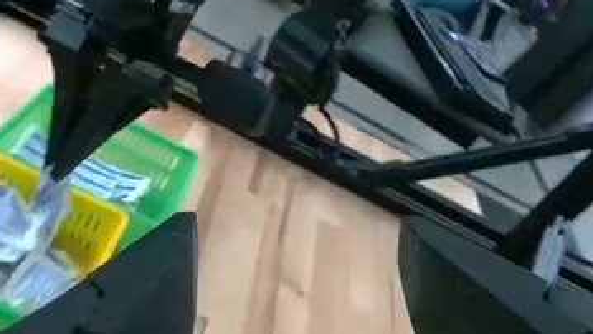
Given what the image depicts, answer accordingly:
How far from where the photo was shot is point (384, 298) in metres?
0.569

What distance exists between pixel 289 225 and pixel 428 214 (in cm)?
22.3

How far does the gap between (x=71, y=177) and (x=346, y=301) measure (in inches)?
11.18

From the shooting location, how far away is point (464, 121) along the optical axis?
92.6 centimetres

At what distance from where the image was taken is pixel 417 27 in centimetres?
105.8

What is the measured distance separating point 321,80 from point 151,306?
0.574 meters

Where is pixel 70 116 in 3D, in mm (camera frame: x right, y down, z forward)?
(-127, -28, 290)

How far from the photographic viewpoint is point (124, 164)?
1.599 ft

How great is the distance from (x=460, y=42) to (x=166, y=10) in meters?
1.004

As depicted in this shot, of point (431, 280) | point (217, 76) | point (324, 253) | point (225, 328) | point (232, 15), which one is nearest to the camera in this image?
point (431, 280)

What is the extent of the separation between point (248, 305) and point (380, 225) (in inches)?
9.96

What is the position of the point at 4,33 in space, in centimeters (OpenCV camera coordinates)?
(-33.2, -15.1, 57.6)

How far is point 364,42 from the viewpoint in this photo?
0.957 m

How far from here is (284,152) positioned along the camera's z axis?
0.673 meters

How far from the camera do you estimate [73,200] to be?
38.6cm

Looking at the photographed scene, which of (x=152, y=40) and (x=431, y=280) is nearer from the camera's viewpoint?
(x=431, y=280)

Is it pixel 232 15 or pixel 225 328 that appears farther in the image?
pixel 232 15

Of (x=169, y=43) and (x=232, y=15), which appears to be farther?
(x=232, y=15)

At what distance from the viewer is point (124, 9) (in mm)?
240

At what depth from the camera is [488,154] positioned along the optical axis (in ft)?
2.152

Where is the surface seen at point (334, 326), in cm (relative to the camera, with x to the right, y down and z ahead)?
(3.4, 14.6, 50.2)

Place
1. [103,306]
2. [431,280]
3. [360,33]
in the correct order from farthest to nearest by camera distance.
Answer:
[360,33]
[431,280]
[103,306]

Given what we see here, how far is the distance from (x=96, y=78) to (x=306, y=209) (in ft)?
1.195
